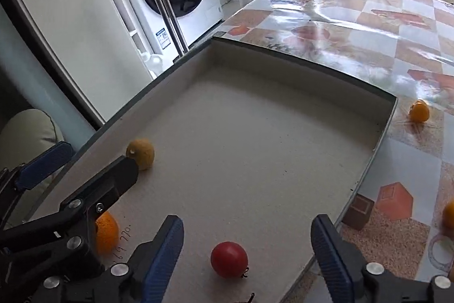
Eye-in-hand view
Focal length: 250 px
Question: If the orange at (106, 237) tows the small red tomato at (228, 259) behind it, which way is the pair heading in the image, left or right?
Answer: left

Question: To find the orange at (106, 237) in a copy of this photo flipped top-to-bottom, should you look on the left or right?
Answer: left

